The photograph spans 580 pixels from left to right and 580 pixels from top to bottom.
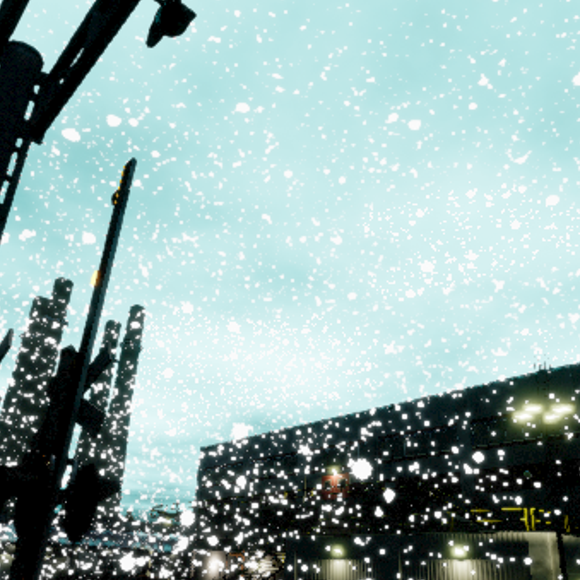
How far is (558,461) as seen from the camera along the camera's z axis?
95.0 feet

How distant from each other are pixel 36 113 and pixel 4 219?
1.78 metres

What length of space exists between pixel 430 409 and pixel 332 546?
1269 centimetres

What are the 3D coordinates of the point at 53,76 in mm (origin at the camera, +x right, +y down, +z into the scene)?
(-3100, -2770, 7656)

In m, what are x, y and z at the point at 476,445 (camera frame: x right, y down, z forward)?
(12.45, 10.51, 35.08)

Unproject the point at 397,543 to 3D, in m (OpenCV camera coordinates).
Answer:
(5.70, 13.40, 27.44)

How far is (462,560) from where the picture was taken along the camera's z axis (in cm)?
2472

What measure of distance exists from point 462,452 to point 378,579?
1110 centimetres

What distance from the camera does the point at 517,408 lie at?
33792 mm

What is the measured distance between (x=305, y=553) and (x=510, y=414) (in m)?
15.6

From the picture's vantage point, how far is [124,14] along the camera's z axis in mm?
5787

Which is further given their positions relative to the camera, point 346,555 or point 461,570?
point 346,555

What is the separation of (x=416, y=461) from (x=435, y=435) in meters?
2.31

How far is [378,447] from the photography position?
4096cm

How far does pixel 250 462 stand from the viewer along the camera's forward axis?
52.0 metres

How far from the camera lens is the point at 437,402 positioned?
38482mm

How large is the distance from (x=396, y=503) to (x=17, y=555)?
3623 centimetres

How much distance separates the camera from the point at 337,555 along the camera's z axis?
30.3m

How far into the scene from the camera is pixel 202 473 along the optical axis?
57.2 metres
